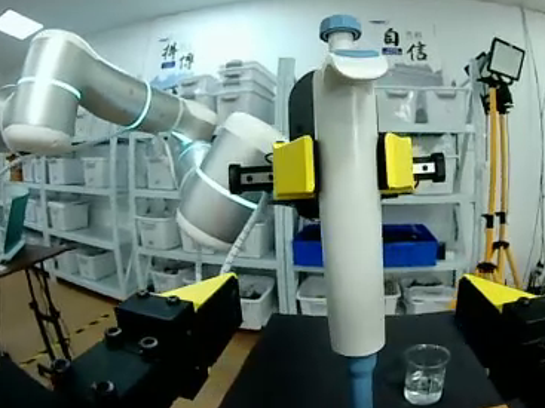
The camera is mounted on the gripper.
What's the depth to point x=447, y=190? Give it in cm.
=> 158.7 cm
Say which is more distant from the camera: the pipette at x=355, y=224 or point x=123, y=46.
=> Point x=123, y=46
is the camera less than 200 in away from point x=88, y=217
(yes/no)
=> Yes
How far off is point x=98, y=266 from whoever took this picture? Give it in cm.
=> 254.1 cm
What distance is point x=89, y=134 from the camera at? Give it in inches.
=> 98.4 in
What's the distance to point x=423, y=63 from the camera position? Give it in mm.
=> 2037 mm
